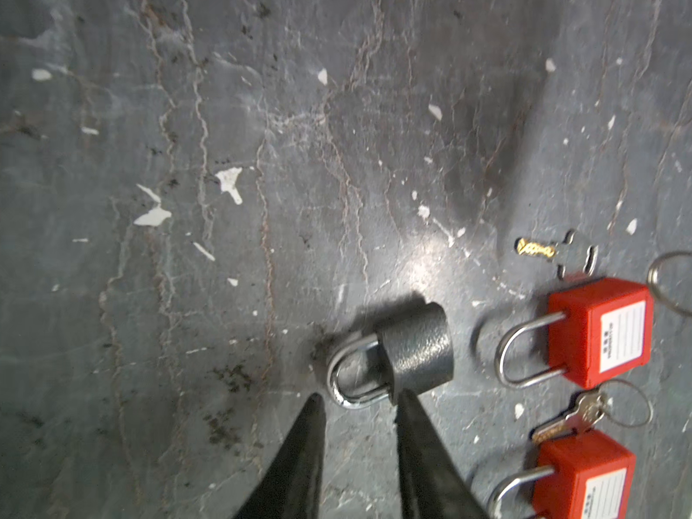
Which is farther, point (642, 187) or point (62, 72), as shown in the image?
point (642, 187)

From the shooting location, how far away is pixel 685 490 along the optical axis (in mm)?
210

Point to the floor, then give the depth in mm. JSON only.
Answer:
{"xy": [215, 225], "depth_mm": 98}

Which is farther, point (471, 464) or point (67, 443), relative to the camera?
point (471, 464)

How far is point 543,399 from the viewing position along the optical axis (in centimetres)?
15.3

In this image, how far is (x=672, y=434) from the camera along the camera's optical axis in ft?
0.637

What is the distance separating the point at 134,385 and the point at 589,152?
0.691 feet

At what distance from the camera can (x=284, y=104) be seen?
0.318 ft

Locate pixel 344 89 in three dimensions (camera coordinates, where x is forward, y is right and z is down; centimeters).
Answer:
(10.1, 0.0, -5.7)

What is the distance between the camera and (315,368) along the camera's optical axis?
0.380 ft

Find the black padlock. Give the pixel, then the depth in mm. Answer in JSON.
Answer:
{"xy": [418, 355], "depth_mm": 113}

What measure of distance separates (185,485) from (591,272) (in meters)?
0.200

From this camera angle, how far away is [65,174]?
0.086 metres

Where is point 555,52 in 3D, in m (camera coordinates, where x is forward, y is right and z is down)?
(0.121, 0.094, -0.086)

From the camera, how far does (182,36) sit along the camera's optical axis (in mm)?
87

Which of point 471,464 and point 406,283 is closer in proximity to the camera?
point 406,283

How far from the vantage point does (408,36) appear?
0.340ft

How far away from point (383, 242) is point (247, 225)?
0.050m

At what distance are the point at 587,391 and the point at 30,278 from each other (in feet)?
0.806
